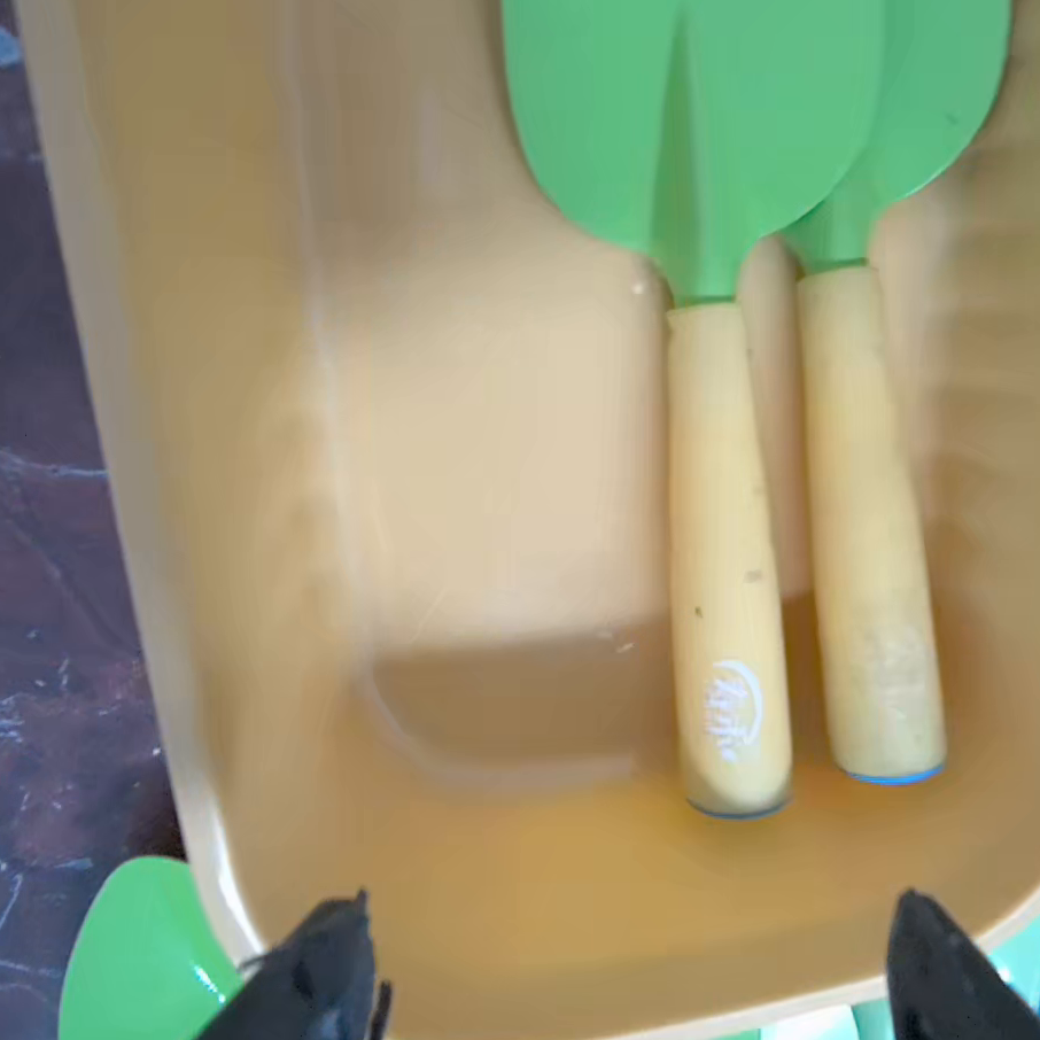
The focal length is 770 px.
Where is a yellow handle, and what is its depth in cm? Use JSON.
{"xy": [726, 612], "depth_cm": 15.4}
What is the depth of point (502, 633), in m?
0.179
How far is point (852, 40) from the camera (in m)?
0.142
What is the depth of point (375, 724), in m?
0.176
